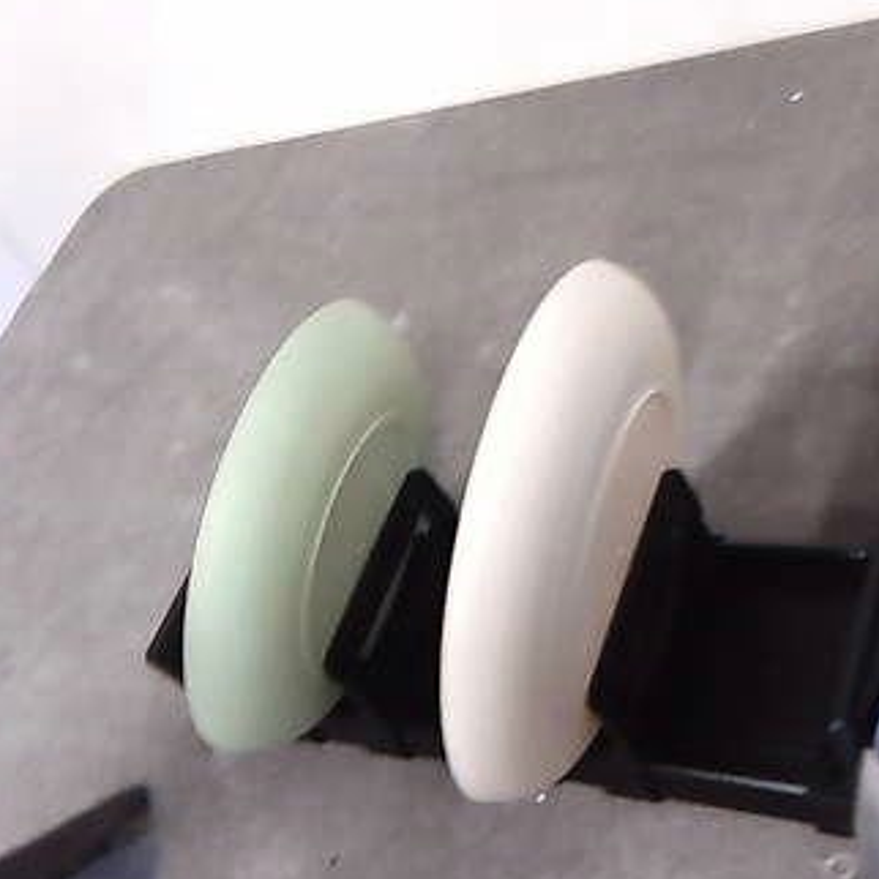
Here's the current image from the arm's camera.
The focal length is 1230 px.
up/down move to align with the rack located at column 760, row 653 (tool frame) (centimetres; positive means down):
13
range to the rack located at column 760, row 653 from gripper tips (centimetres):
37
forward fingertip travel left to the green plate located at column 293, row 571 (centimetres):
32
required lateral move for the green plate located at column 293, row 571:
left
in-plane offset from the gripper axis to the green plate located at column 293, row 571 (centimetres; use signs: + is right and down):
[-8, 9]
